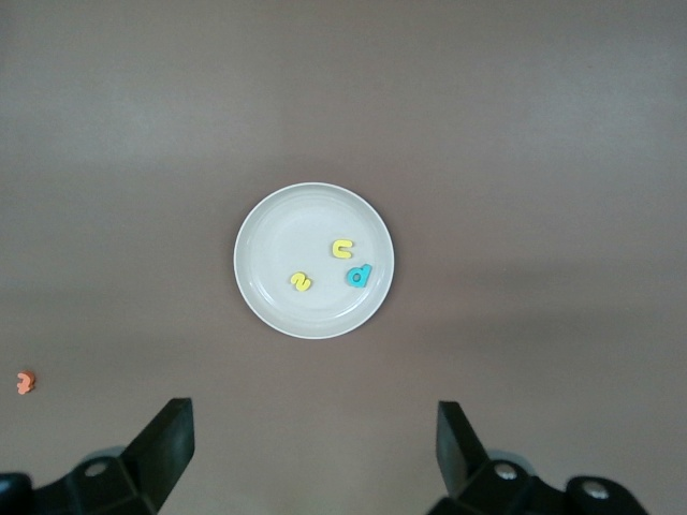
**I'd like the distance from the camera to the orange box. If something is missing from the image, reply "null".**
null

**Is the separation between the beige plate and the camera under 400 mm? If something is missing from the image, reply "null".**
No

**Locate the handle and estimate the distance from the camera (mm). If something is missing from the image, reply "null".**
null

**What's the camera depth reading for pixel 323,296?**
About 545 mm

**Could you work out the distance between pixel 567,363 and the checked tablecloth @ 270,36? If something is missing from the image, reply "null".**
null

